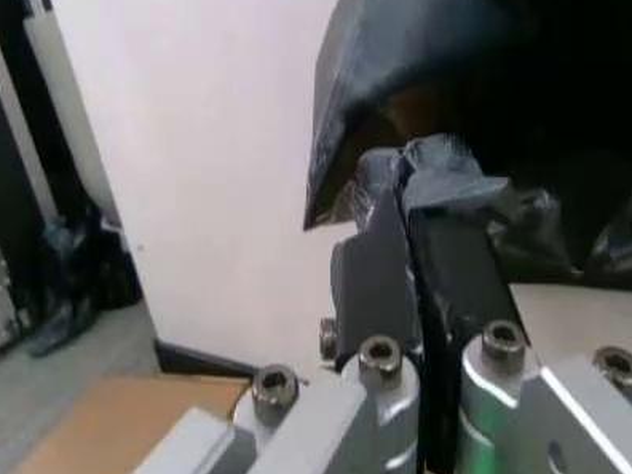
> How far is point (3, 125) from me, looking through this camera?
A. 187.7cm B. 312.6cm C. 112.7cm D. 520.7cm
C. 112.7cm
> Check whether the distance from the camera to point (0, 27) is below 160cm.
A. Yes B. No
A. Yes
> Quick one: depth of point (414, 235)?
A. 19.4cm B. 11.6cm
B. 11.6cm
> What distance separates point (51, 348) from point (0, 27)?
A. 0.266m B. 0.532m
B. 0.532m
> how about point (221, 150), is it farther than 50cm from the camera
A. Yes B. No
A. Yes
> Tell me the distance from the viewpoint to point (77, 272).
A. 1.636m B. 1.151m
B. 1.151m
